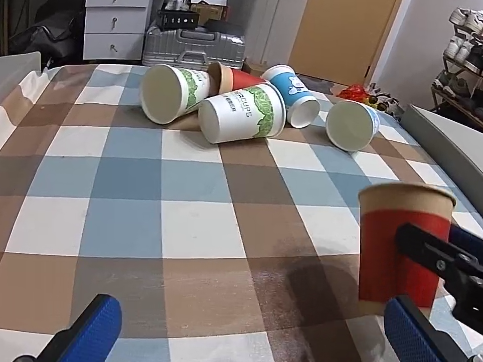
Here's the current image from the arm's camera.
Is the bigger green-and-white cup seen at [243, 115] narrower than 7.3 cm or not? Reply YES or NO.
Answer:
YES
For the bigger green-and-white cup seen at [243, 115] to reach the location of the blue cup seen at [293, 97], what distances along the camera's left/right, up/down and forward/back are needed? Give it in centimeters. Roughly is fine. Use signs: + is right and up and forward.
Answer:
(7, 5, 8)
